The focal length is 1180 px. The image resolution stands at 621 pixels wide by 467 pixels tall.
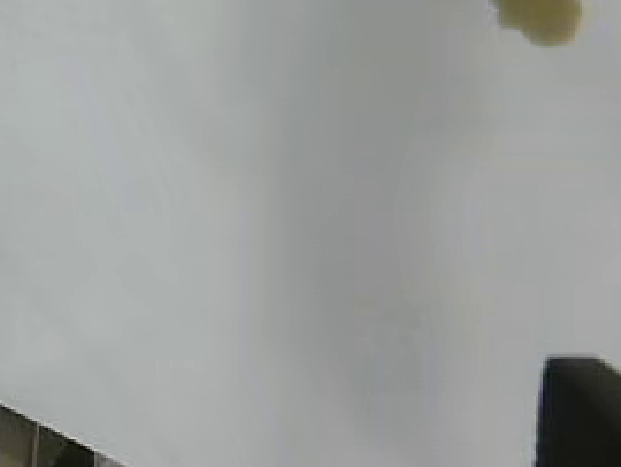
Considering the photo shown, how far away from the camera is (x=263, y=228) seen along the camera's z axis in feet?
1.236

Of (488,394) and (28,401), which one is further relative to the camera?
(28,401)

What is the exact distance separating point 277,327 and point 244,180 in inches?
2.02

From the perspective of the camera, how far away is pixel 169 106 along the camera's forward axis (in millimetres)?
376

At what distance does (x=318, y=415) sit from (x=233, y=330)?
0.129 ft

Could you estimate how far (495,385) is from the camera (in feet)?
1.175

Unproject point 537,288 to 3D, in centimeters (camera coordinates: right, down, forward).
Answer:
(6.3, 1.5, 34.0)

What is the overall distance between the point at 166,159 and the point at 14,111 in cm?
6.6

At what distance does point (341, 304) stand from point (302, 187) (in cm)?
4.0

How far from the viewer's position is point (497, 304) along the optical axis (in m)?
0.348

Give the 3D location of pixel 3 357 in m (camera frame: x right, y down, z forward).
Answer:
(-0.121, 0.049, 0.460)

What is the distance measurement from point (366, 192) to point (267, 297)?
2.18 inches

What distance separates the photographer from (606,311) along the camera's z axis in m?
0.332

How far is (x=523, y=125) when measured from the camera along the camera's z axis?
0.323 meters

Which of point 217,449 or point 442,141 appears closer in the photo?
point 442,141

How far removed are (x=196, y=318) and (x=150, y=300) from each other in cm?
1.9

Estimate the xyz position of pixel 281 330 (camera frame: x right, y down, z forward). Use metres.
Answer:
(-0.010, 0.032, 0.388)

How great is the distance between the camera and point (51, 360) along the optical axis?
447 millimetres

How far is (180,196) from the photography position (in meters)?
0.388

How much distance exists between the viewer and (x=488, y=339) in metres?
0.353
